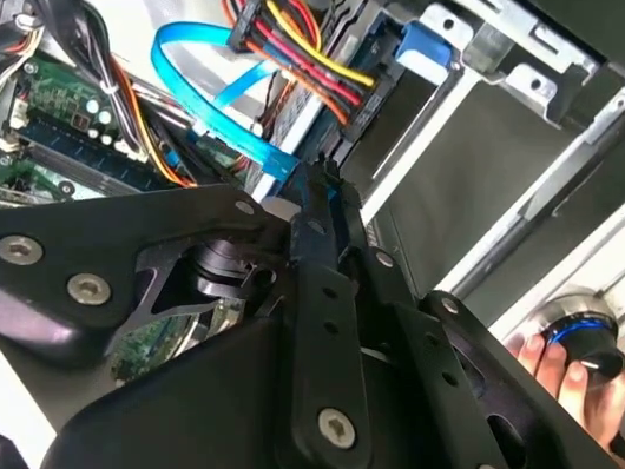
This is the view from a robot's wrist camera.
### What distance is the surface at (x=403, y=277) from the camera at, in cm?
12.2cm

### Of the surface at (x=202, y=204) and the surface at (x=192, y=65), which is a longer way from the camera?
the surface at (x=192, y=65)

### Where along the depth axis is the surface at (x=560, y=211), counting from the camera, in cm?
16.1cm

